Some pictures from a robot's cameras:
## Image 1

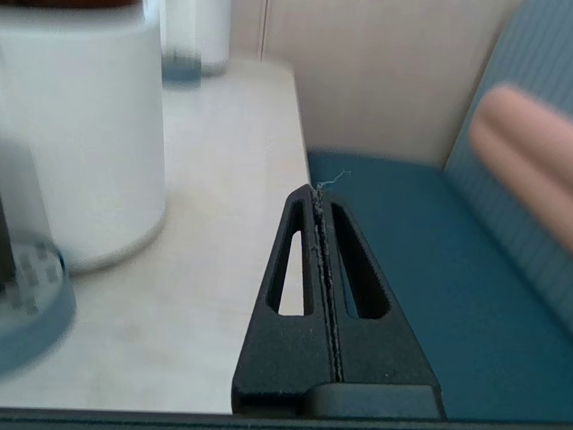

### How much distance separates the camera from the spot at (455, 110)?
Relative to the camera, the spot at (455, 110) sits at a depth of 139.8 cm.

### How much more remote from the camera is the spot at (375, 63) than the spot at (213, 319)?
The front-to-back separation from the spot at (213, 319) back to the spot at (375, 63) is 92.9 cm.

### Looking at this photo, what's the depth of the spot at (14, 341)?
Relative to the camera, the spot at (14, 341) sits at a depth of 27.6 cm.

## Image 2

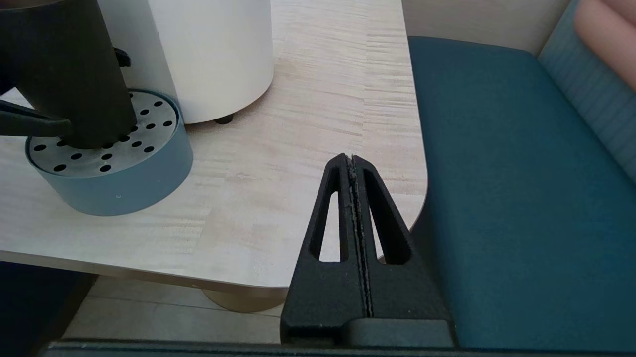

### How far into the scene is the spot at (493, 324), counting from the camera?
The spot at (493, 324) has a depth from the camera of 49.7 cm.

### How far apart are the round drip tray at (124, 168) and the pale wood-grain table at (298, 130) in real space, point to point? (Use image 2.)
The direct distance between the round drip tray at (124, 168) and the pale wood-grain table at (298, 130) works out to 17.5 cm.

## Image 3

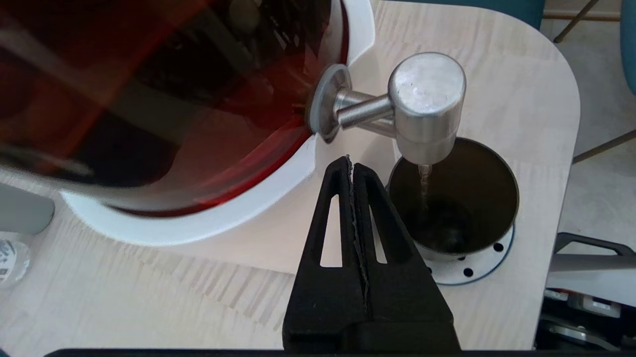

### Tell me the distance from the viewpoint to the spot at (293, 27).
The spot at (293, 27) has a depth from the camera of 12.6 cm.

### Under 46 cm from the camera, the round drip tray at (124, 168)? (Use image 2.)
Yes.

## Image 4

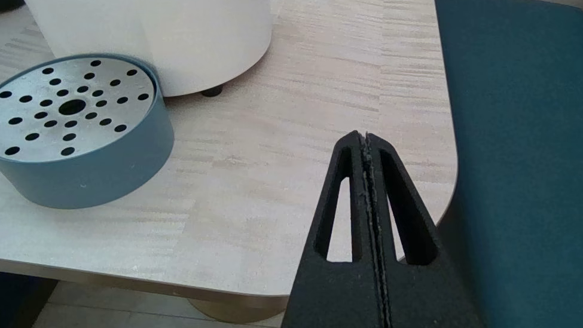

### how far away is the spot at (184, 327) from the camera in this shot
In camera coordinates, the spot at (184, 327) has a depth of 102.9 cm.

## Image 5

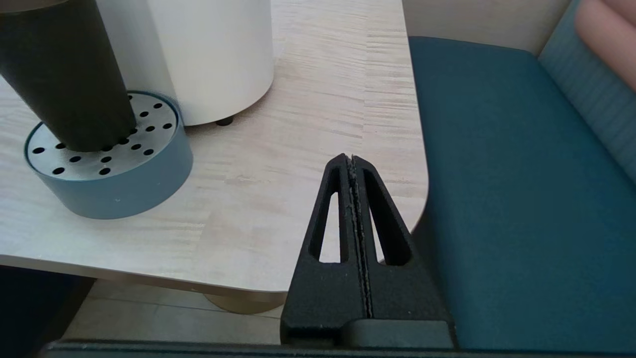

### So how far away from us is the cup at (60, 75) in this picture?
The range from the camera to the cup at (60, 75) is 20.8 cm.

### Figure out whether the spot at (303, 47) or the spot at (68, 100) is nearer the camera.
Of the spot at (68, 100) and the spot at (303, 47), the lower depth value goes to the spot at (68, 100).

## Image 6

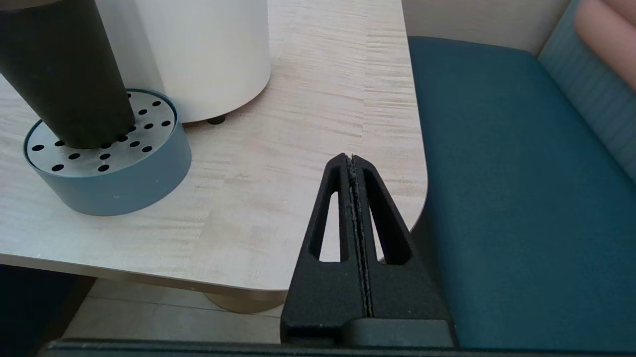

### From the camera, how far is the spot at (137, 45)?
The spot at (137, 45) appears at a camera distance of 27.6 cm.

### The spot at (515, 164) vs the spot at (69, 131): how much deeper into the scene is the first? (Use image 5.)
The range offset of the spot at (515, 164) beyond the spot at (69, 131) is 50.4 cm.

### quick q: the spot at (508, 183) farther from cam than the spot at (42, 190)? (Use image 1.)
Yes.

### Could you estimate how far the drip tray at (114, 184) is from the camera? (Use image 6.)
The camera sees the drip tray at (114, 184) at a depth of 24.9 cm.

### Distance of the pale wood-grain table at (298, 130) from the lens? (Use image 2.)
The pale wood-grain table at (298, 130) lies at roughly 35.5 cm from the camera.

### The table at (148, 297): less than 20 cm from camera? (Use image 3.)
No.

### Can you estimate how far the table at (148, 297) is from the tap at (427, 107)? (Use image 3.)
As the crow flies, the tap at (427, 107) to the table at (148, 297) is 44.0 cm.

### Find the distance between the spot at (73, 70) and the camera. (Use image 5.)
In camera coordinates, the spot at (73, 70) has a depth of 21.1 cm.

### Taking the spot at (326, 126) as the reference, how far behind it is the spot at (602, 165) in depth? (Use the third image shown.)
The spot at (602, 165) is farther from the camera than the spot at (326, 126) by 78.8 cm.

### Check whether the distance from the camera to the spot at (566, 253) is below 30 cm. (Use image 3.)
No.

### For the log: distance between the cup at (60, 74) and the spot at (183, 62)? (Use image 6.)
The spot at (183, 62) lies at a distance from the cup at (60, 74) of about 10.2 cm.

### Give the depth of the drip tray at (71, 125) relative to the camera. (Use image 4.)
The drip tray at (71, 125) is at a depth of 28.1 cm.

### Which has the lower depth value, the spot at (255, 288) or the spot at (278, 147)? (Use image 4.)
Of the two, the spot at (255, 288) and the spot at (278, 147), the one nearest the camera is the spot at (255, 288).

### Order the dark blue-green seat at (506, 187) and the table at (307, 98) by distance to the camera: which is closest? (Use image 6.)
Of the dark blue-green seat at (506, 187) and the table at (307, 98), the shallower in depth is the table.

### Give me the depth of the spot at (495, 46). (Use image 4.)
The distance between the lens and the spot at (495, 46) is 92.4 cm.

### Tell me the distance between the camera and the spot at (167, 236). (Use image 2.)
The spot at (167, 236) appears at a camera distance of 25.7 cm.

